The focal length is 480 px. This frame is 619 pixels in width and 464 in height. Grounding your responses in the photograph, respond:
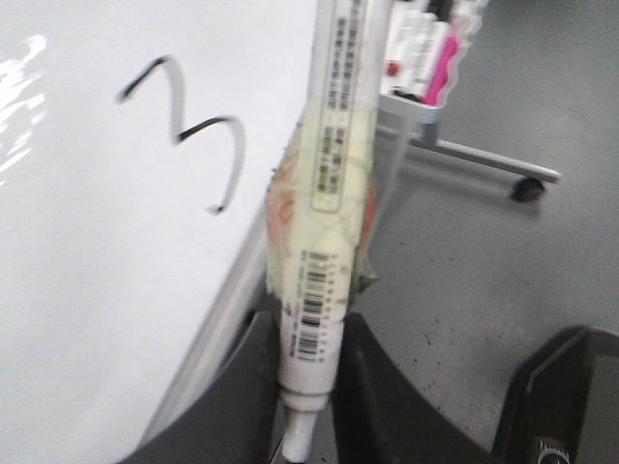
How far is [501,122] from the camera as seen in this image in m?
1.217

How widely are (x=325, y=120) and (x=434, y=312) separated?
1.013m

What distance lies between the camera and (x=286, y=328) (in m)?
0.102

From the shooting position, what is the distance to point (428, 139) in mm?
1127

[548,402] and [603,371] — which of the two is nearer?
[603,371]

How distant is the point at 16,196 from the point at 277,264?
14.0 centimetres

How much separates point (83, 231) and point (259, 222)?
91 millimetres

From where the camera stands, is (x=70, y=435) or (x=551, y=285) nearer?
(x=70, y=435)

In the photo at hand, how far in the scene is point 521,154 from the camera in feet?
3.849

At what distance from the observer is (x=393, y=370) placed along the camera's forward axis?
0.087 meters

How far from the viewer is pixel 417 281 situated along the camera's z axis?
107.6 cm

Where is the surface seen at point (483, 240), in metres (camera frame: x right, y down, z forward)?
(0.396, 0.063, 1.096)

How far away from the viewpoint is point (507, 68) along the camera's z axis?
1.279m

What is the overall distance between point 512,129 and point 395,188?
33.2 centimetres

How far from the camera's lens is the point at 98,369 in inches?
8.33

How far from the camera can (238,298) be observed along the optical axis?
25.4 cm

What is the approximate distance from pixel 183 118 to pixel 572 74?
128.7 cm

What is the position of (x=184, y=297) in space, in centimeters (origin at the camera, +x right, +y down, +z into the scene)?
(-6.3, 4.2, 23.8)

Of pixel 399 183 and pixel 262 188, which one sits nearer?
pixel 262 188

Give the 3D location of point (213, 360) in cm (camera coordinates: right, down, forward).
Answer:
(-5.0, 7.5, 24.5)

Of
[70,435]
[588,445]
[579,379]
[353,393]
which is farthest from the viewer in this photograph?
[579,379]

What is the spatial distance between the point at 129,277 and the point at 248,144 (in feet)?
0.305

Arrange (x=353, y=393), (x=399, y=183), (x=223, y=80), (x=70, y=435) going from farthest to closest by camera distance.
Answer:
(x=399, y=183)
(x=223, y=80)
(x=70, y=435)
(x=353, y=393)
